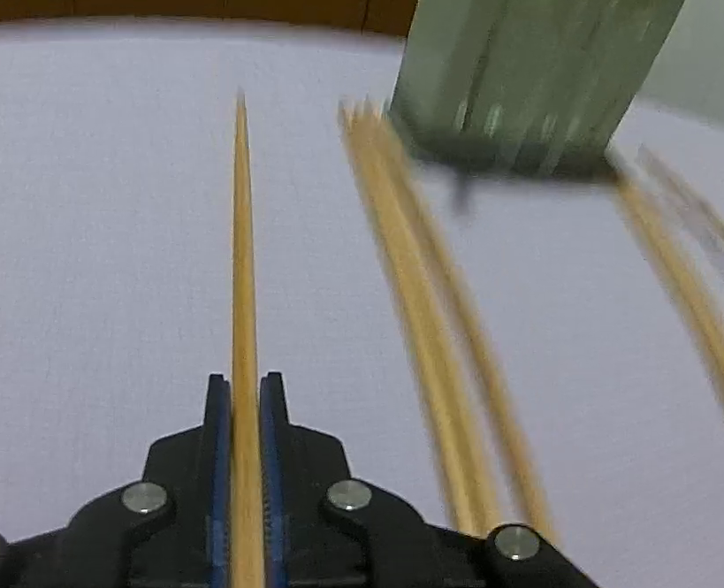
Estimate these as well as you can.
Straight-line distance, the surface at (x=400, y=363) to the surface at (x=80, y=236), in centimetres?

About 13.1 centimetres, straight-line.

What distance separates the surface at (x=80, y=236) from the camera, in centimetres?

It's 18.9 centimetres away.

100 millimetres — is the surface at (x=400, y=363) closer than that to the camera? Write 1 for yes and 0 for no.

0

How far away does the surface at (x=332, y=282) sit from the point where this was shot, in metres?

Approximately 0.208 metres.

